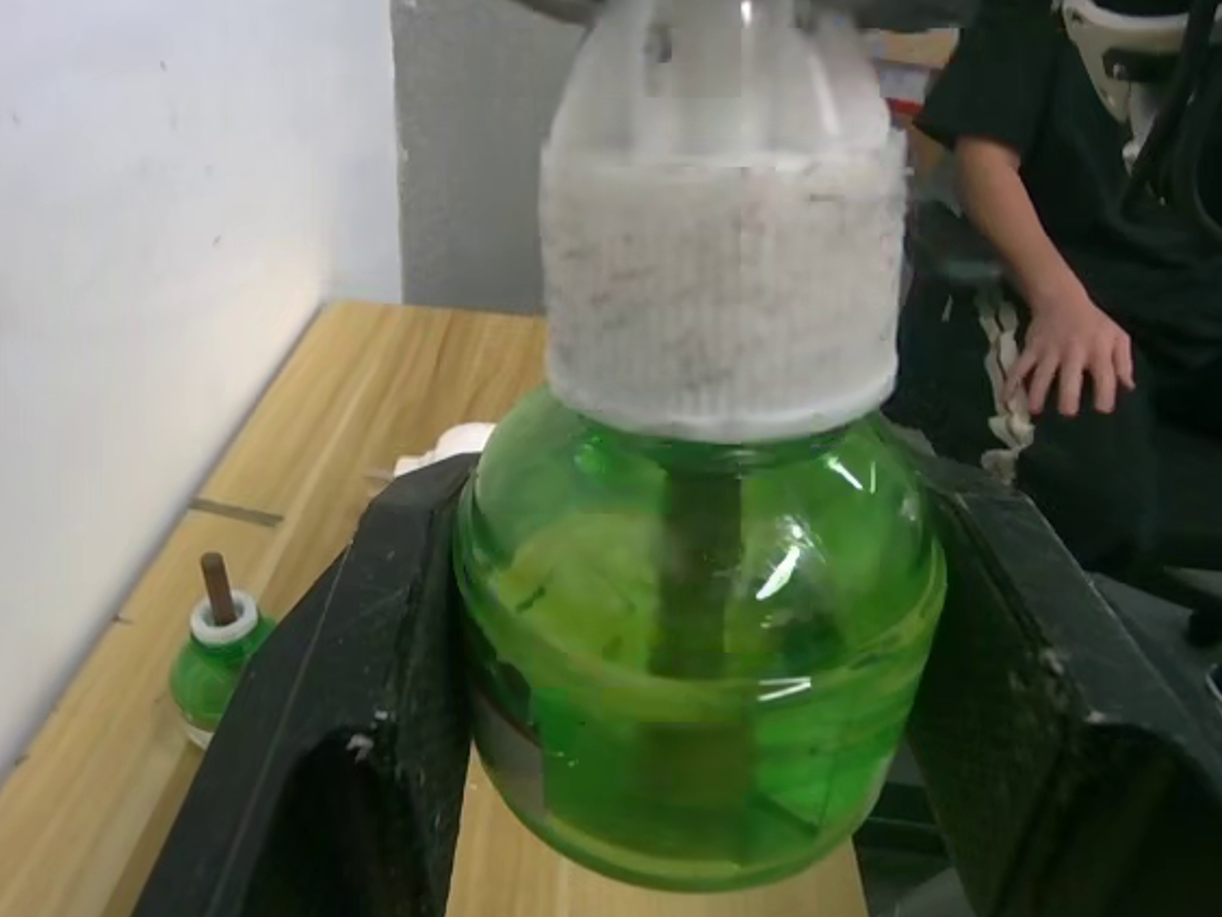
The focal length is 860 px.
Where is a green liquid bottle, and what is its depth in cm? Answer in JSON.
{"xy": [700, 621], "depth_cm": 6.3}
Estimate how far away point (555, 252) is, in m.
0.06
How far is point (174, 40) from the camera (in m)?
0.35
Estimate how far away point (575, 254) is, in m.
0.06
